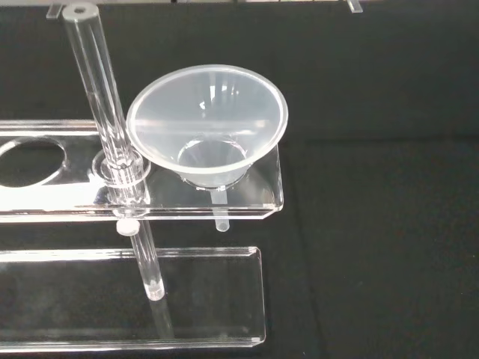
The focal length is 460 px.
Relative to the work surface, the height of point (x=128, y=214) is 7 inches.
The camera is 15 inches above the work surface.
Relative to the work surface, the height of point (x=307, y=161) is 0 inches.
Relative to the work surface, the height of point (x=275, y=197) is 7 inches.
